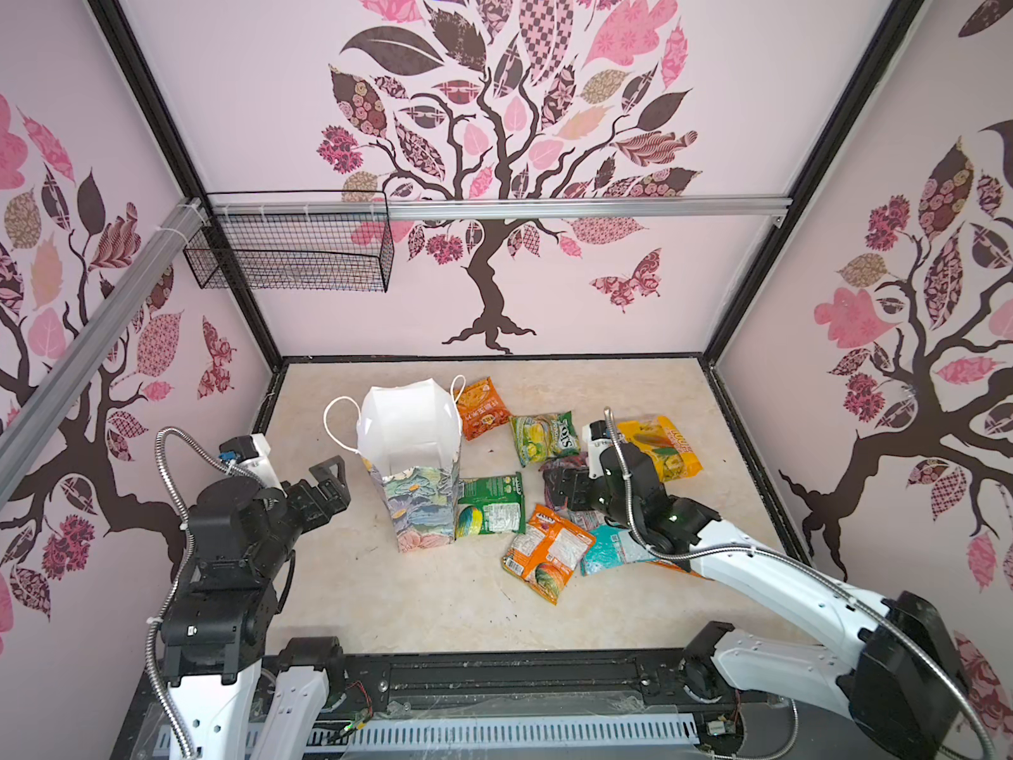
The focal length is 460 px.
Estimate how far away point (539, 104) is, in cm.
81.6
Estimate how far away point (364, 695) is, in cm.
71.6
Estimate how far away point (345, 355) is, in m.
1.275
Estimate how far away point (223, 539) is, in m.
0.431
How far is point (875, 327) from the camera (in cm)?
77.6
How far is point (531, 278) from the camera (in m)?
1.107
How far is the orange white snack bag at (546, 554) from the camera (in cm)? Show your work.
Edges: (517, 536), (575, 572)
True span: about 12.4 cm
Span in pixels = sqrt((575 - 517)^2 + (572 - 536)^2) = 68 px
Depth = focal length * true span / span in pixels = 460 * 12.4 / 68 = 83.9 cm
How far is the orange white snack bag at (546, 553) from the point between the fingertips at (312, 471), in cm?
45.6
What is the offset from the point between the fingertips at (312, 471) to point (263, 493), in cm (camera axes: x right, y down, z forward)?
2.3, -1.0, -20.3
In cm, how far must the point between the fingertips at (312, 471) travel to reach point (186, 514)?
23.8
